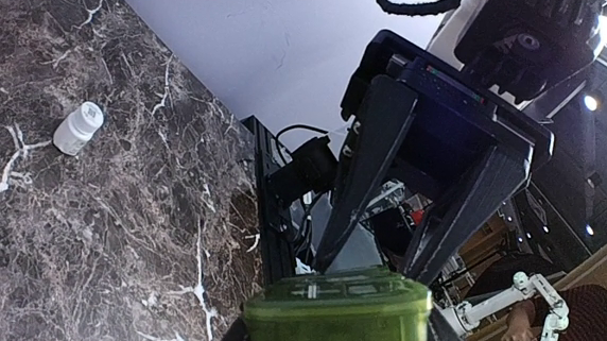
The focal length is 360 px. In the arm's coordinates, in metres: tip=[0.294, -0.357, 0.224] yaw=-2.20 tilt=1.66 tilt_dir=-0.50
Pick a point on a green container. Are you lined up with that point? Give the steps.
Green container: pixel (352, 322)
Where the gripper would land, going straight down: (339, 314)
Offset right in the image ~ -0.015 m, ignoring height (the point only appears right of the landing spot because of the viewpoint)
Offset up in the image ~ -0.023 m
Image right, in the arm's axes = (cos(yaw), sin(yaw)) = (cos(-2.20), sin(-2.20)) = (-0.589, -0.808)
Image up, in the arm's axes = (-sin(yaw), cos(yaw)) = (0.808, -0.589)
Move = offset right * image right + offset up * image up = -0.015 * (-0.589, -0.808) + (-0.023) * (0.808, -0.589) = (-0.010, 0.026) m
Target = tip + move = (0.294, -0.357) + (-0.010, 0.026) = (0.284, -0.331) m
Distance to move = sqrt((-0.010)**2 + 0.026**2) = 0.028 m
Lined up (within 0.02 m)? 0.028 >= 0.02, so no
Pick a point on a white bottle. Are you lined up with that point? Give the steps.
White bottle: pixel (83, 122)
Where the gripper would land, going straight down: (339, 314)
Offset right in the image ~ -0.133 m
Offset up in the image ~ 0.173 m
Image right, in the arm's axes = (cos(yaw), sin(yaw)) = (cos(-2.20), sin(-2.20)) = (-0.589, -0.808)
Image up, in the arm's axes = (-sin(yaw), cos(yaw)) = (0.808, -0.589)
Move = offset right * image right + offset up * image up = -0.133 * (-0.589, -0.808) + 0.173 * (0.808, -0.589) = (0.218, 0.006) m
Target = tip + move = (0.294, -0.357) + (0.218, 0.006) = (0.512, -0.351) m
Distance to move = sqrt(0.218**2 + 0.006**2) = 0.218 m
Lined up (within 0.02 m)? 0.218 >= 0.02, so no
